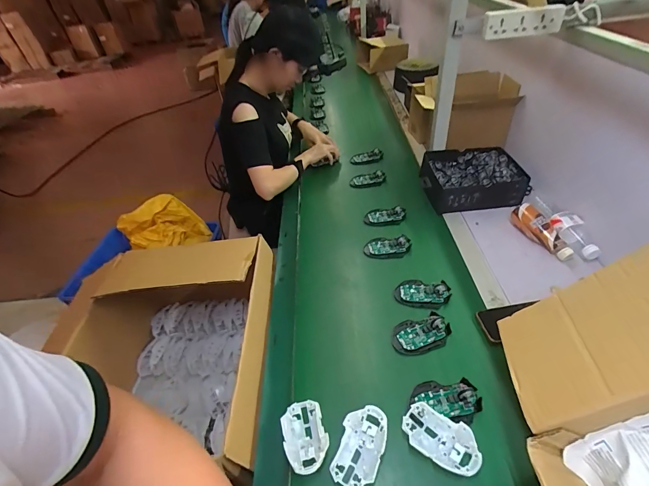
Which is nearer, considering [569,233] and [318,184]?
[569,233]

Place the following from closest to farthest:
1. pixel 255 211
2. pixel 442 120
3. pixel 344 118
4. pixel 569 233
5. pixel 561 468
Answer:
pixel 561 468 < pixel 569 233 < pixel 442 120 < pixel 255 211 < pixel 344 118

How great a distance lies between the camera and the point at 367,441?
1.743 ft

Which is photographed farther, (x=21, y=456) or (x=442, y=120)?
(x=442, y=120)

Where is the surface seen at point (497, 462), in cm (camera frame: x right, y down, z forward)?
(25.2, 31.9, 50.1)

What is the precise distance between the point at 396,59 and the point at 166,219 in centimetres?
139.5

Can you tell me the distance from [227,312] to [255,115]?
56.7 cm

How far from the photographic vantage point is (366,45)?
1.927 meters

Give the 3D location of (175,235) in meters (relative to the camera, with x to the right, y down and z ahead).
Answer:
(-0.649, -0.036, 1.495)

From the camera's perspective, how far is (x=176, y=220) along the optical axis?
61.81 inches

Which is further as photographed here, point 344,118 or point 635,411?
point 344,118

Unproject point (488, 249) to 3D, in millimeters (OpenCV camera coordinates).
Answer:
(396, 16, 829)

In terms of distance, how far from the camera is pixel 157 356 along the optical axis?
889 mm

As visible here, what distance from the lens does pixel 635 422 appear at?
1.289 ft

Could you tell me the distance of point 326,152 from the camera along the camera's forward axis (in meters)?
1.154

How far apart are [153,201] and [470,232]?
1.326 metres

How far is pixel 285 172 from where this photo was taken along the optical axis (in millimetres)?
1017

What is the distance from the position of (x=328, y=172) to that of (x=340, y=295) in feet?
1.814

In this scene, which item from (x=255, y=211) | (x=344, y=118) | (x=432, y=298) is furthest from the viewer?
(x=344, y=118)

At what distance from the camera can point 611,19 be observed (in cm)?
77.8

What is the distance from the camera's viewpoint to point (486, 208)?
92.1 centimetres

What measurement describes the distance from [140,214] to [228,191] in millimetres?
486

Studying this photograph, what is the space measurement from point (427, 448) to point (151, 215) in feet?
4.788
